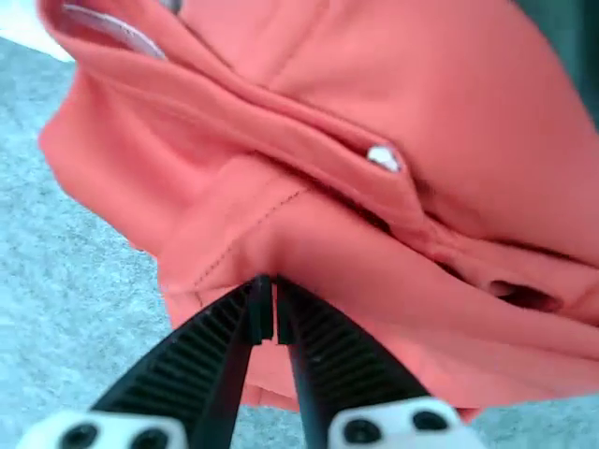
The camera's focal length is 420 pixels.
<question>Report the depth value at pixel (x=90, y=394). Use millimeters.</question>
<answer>About 209 millimeters from the camera.</answer>
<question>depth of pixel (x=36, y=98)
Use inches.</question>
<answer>Looks like 6.0 inches.</answer>
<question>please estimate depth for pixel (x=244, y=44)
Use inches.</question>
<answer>5.0 inches, roughly.</answer>
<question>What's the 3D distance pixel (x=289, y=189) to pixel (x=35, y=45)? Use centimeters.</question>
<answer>9.8 centimeters</answer>
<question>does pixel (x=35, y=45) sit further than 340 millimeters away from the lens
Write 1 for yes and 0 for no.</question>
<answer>0</answer>
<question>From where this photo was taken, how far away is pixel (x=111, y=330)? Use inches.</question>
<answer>I'd say 7.6 inches.</answer>
